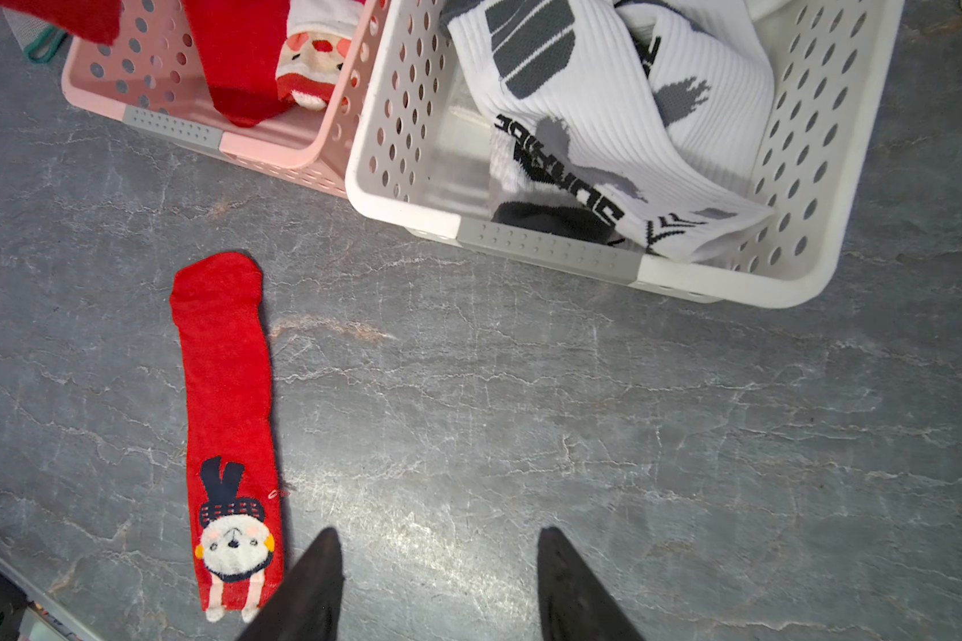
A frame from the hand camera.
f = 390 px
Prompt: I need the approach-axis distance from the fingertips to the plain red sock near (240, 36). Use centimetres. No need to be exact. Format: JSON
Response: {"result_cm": 30}

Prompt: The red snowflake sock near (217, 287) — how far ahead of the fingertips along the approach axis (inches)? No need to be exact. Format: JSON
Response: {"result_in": 9}

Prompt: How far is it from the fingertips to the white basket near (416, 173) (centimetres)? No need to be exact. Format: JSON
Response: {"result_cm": 22}

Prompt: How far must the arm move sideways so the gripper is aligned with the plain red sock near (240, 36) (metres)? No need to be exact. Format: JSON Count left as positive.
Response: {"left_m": 0.15}

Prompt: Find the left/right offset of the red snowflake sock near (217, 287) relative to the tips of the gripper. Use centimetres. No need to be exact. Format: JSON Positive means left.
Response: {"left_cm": 18}

